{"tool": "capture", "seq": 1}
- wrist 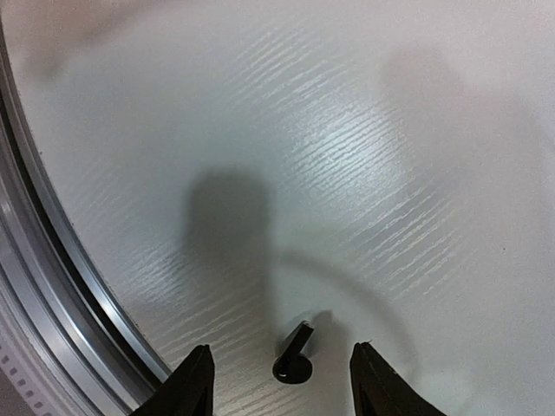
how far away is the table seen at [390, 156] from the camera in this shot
122 millimetres from the camera.
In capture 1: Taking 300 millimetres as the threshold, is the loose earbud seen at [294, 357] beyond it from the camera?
no
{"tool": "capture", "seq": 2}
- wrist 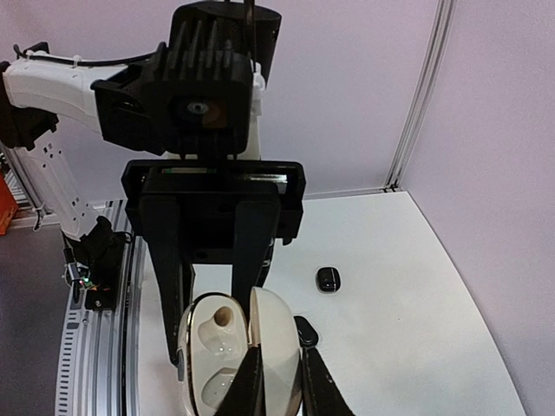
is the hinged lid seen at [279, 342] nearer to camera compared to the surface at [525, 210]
yes
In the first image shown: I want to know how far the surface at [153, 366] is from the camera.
About 136 millimetres.
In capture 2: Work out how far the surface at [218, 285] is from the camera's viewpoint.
The depth is 560 millimetres.
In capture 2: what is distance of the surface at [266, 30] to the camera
Close to 159 millimetres.
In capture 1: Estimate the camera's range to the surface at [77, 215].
Looks like 129 millimetres.
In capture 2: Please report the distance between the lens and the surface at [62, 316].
Maybe 461 millimetres.
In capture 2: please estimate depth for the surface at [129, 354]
The depth is 436 millimetres.
